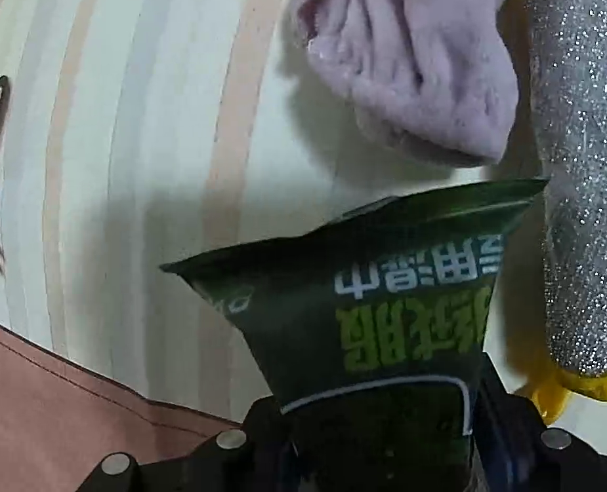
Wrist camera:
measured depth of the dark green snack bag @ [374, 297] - 6.7 centimeters
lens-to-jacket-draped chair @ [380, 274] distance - Not in the image
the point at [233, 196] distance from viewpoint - 14.6 centimeters
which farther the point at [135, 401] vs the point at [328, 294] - The point at [135, 401]
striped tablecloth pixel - [125, 9]
